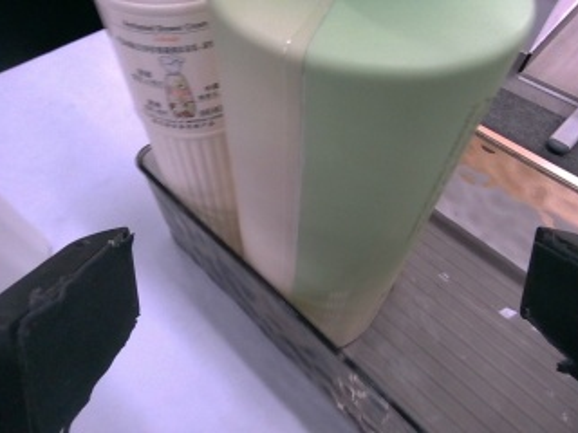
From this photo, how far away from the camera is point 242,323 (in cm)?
23.3

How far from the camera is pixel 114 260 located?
0.249 feet

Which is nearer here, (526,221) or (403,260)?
(403,260)

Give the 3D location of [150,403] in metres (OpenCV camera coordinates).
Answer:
(-0.073, 0.099, 0.208)

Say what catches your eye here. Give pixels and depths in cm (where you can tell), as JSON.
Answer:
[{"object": "green pump bottle", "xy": [382, 154], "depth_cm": 9.3}, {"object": "tray", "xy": [273, 325]}]

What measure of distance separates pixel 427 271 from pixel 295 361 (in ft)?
0.345

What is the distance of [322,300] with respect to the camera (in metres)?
0.158

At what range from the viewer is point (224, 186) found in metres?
0.185

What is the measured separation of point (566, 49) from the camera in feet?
4.893

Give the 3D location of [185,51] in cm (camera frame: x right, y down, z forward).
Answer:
(-3.4, -5.4, 12.8)

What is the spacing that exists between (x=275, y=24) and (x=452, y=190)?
0.700ft

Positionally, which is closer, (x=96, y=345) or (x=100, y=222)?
(x=96, y=345)

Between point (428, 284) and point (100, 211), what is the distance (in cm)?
22.9

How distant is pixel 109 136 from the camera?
321 millimetres

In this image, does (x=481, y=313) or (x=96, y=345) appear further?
(x=481, y=313)

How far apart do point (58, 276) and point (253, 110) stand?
0.057 metres

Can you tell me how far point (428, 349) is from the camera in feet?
0.739

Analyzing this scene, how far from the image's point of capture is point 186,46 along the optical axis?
0.414 feet
